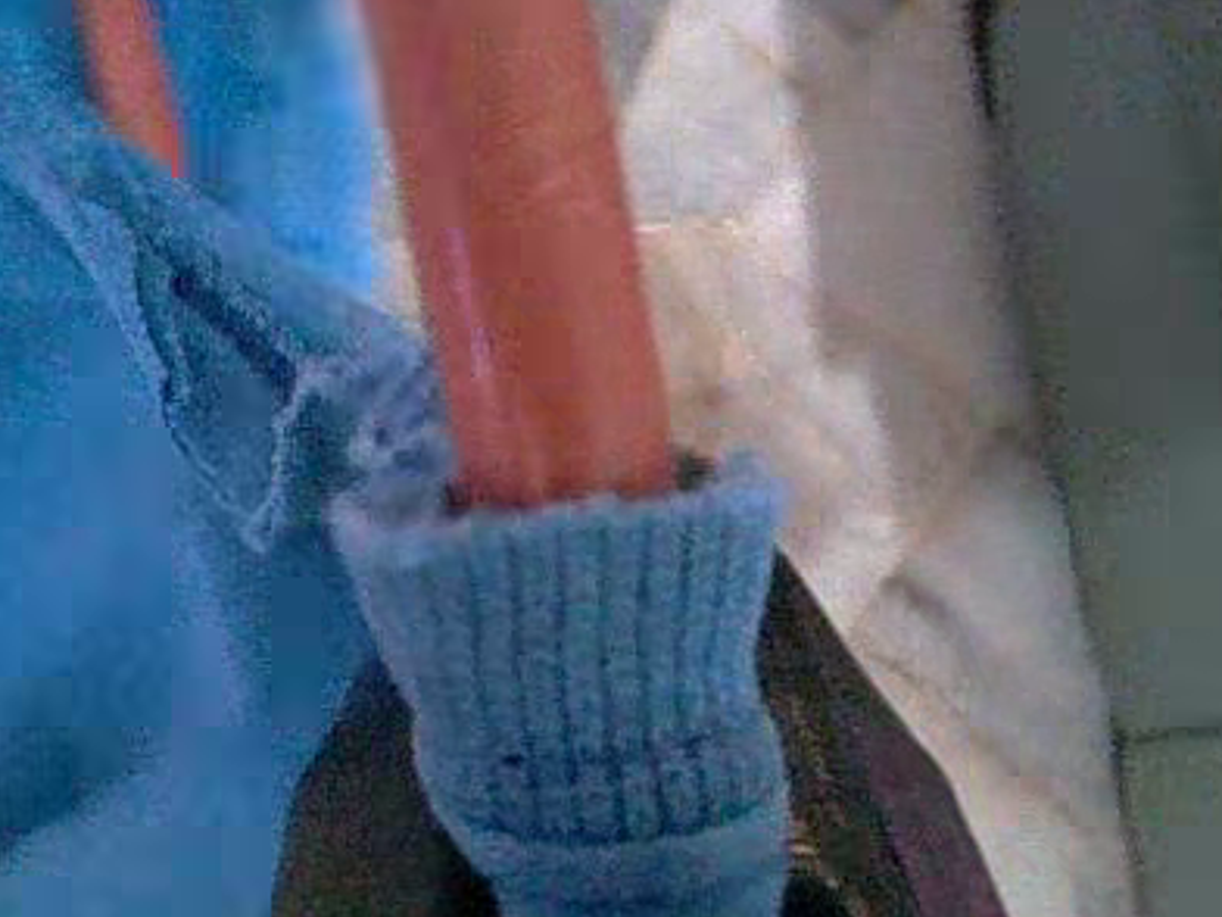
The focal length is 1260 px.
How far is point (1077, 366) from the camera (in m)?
0.81
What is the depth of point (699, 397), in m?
0.82
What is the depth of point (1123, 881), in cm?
81.3
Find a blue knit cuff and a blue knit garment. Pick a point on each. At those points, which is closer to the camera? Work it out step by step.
Blue knit cuff: at (572, 640), depth ≈ 5.5 cm
Blue knit garment: at (4, 407), depth ≈ 13.3 cm
Depths: 5.5 < 13.3
Closer to the camera: blue knit cuff
